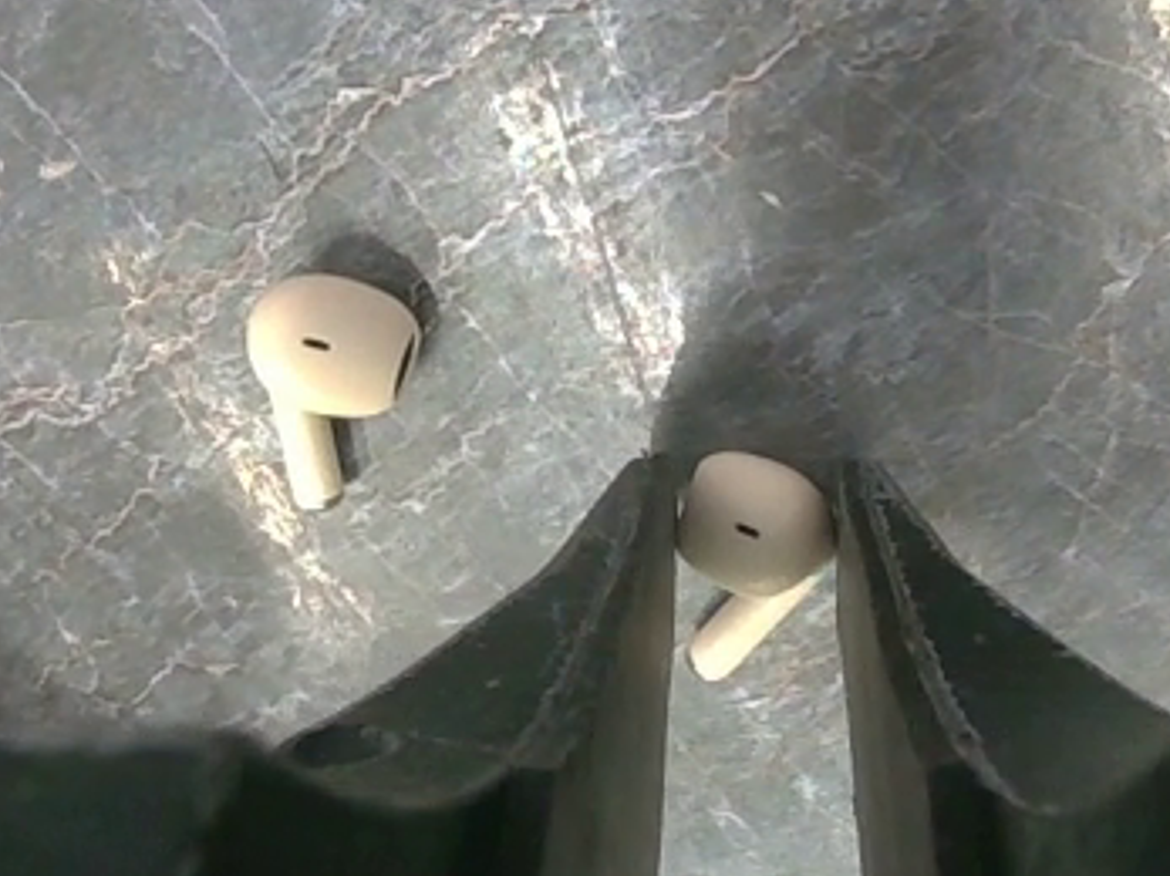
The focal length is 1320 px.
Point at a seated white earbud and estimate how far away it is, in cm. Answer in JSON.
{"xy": [328, 341], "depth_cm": 14.0}
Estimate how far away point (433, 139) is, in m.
0.14
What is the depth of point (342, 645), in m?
0.17
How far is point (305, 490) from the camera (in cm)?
15.6
